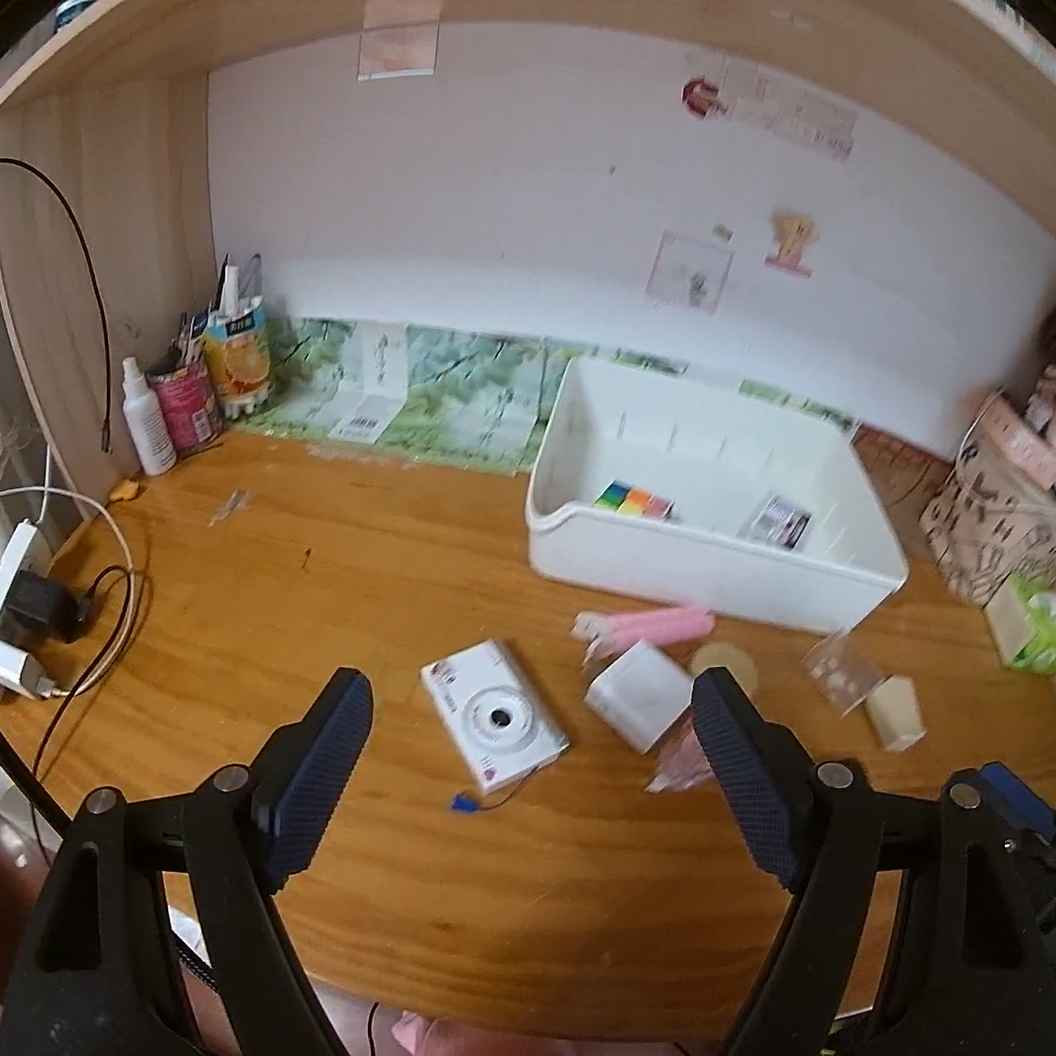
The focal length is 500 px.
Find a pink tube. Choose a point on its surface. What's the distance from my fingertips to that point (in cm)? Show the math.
Where the fingertips would meet: at (526, 673), depth ~ 13.1 cm
Pink tube: at (655, 625), depth ~ 34.1 cm
Ahead = object depth - fingertip depth = 34.1 - 13.1 = 21.0 cm
Right of the fingertips ~ 9.0 cm
Down from the fingertips ~ 2.4 cm
Total distance = sqrt(ahead**2 + right**2 + down**2) = sqrt(21.0**2 + 9.0**2 + 2.4**2) = 23.0 cm
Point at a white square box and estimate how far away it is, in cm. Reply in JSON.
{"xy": [639, 694], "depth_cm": 29.2}
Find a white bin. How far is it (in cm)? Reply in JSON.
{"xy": [712, 560], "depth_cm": 33.4}
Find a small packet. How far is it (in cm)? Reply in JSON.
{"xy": [785, 516], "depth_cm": 42.4}
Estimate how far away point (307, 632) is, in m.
0.332
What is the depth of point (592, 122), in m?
0.325
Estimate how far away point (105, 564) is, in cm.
34.1
